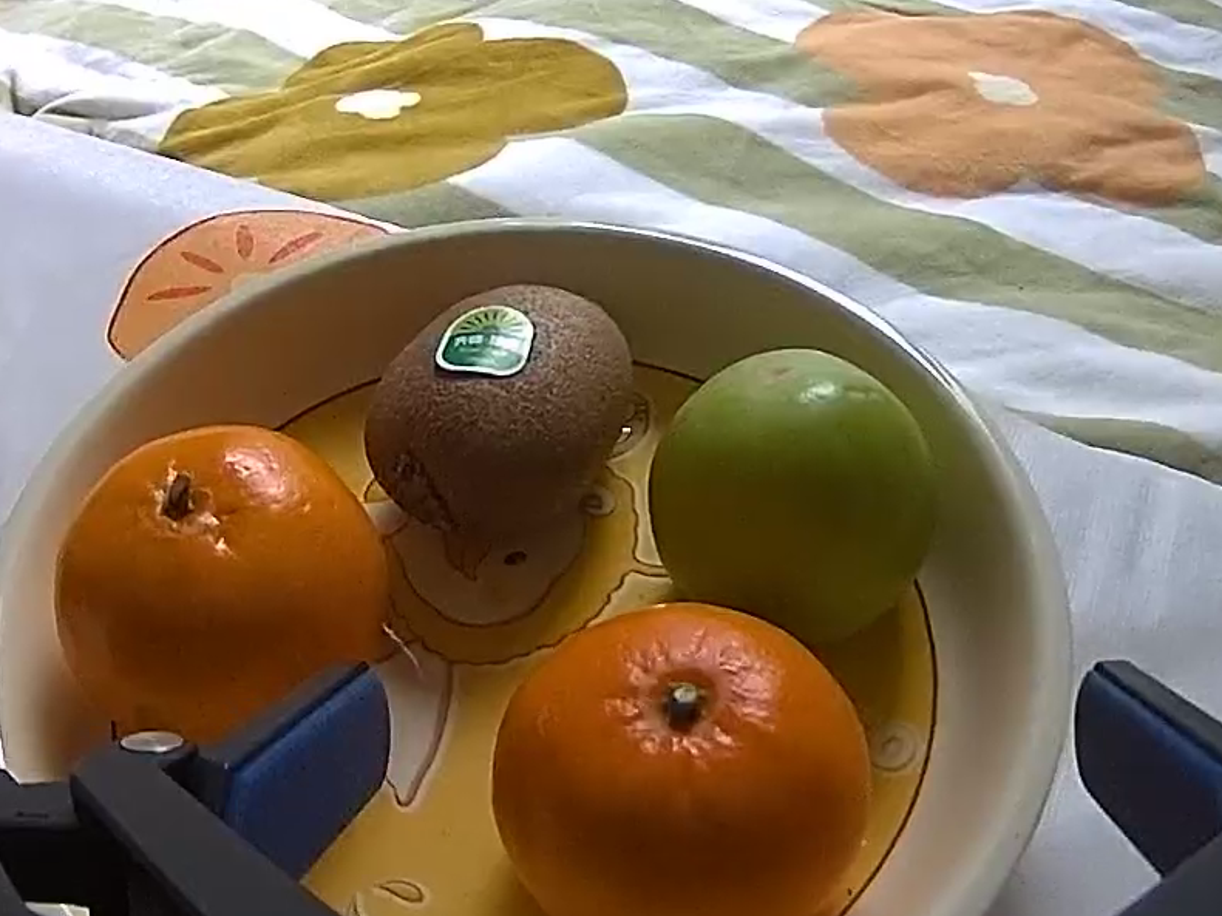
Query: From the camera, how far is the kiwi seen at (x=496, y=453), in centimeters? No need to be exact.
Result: Roughly 22 centimeters.
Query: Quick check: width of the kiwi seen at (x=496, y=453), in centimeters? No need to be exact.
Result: 5 centimeters wide.
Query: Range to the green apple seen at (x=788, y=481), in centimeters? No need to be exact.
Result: Depth: 20 centimeters.
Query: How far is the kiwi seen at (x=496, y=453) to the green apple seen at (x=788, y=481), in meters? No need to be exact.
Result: Just about 0.06 meters.
